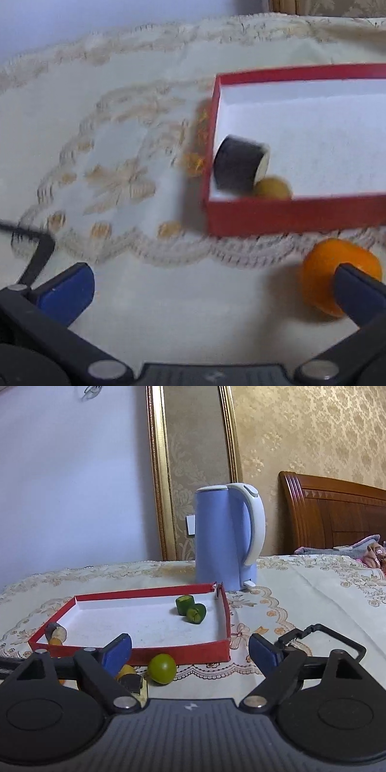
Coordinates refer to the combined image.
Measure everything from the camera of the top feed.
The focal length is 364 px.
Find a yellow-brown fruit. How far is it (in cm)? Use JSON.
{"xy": [272, 188], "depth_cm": 22.7}
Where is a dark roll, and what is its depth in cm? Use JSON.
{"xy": [240, 162], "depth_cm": 24.3}
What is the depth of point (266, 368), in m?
0.06
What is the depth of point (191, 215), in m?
0.25
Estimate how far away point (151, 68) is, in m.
0.49
